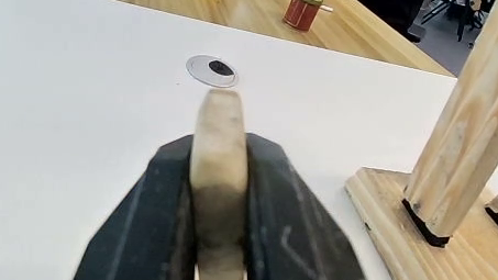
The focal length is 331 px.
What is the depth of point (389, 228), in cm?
22.9
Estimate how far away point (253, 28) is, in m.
0.528
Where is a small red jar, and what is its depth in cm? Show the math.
Position in the image: (301, 10)
Endpoints: (290, 0), (316, 13)
Apparent size = √((316 − 290)² + (13 − 0)²) = 29 px
Actual size ≈ 5.0 cm
Distance from the camera = focal length × actual size ÷ apparent size = 331 × 5.0 ÷ 29 = 57.1 cm
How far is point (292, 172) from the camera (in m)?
0.072
